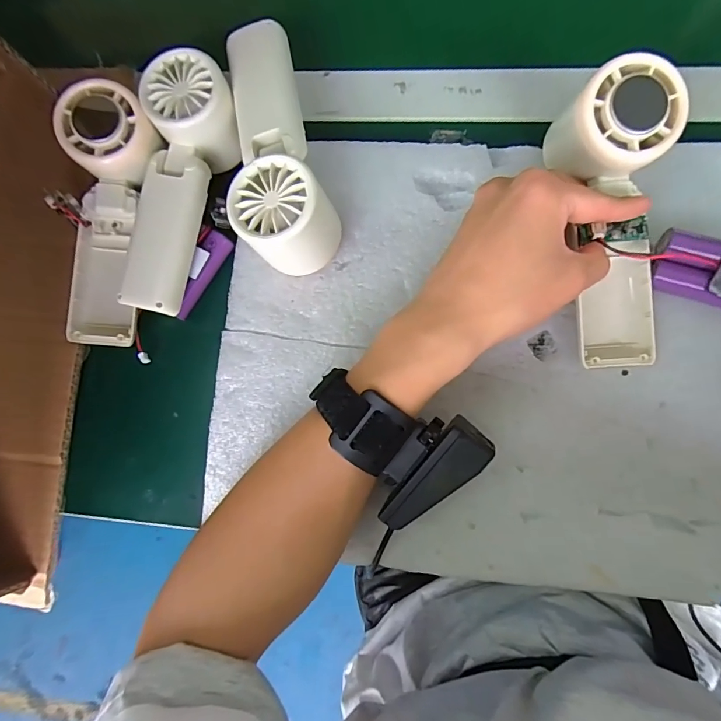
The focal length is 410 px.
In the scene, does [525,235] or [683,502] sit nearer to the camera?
[525,235]

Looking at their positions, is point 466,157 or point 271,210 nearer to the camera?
point 271,210

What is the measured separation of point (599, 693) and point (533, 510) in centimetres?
9.8

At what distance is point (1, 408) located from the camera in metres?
0.289

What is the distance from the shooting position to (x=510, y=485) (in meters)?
0.253

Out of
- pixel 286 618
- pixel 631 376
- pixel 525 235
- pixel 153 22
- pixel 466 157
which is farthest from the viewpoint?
pixel 153 22

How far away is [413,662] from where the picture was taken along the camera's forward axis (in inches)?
13.60

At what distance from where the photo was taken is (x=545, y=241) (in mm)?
198

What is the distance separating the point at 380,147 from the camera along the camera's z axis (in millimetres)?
291

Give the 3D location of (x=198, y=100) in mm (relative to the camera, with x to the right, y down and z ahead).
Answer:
(-101, -162, 257)

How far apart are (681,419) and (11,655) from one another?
140.3 cm

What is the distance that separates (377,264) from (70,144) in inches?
8.19

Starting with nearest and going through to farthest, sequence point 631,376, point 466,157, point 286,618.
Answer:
point 286,618
point 631,376
point 466,157

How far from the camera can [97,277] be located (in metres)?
0.290

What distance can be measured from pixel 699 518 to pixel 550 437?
9.2 cm

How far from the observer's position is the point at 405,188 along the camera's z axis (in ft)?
0.930

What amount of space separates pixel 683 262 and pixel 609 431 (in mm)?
107

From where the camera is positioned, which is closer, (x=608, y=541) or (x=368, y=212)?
(x=608, y=541)

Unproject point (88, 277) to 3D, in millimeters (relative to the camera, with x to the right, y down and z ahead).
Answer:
(-188, -58, 286)

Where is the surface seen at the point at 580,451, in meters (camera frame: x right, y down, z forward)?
(0.135, 0.056, 0.253)

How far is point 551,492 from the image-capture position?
0.821ft

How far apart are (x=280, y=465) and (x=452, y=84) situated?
290 millimetres

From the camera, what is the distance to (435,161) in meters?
0.284
